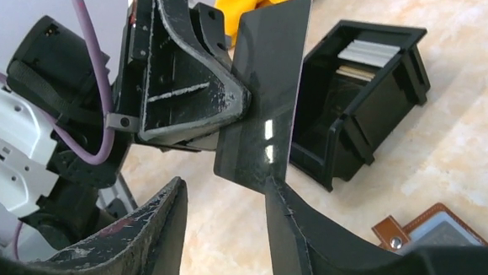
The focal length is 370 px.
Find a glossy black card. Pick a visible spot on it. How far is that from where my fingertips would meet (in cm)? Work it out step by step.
Where the fingertips would meet: at (227, 183), depth ≈ 14.9 cm
Glossy black card: at (256, 139), depth ≈ 16.5 cm
Forward = object depth - fingertip depth = 16.5 - 14.9 = 1.6 cm
Right of the fingertips ≈ 1.2 cm
Down from the fingertips ≈ -1.8 cm
Total distance = √(forward² + right² + down²) = √(1.6² + 1.2² + (-1.8)²) = 2.7 cm
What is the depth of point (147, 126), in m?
0.22
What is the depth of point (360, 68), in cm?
42.1
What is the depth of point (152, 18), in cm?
23.5
